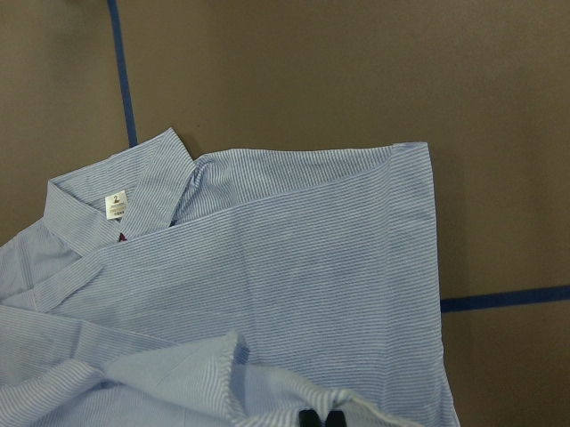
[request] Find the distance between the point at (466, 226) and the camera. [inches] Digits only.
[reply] 11.7
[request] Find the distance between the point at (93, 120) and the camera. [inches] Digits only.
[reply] 16.5
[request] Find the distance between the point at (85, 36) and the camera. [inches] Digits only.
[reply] 16.8
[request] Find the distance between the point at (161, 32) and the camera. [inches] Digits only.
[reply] 15.4
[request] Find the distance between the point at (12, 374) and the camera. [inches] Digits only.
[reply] 17.7
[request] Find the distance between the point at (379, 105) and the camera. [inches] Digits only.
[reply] 12.6
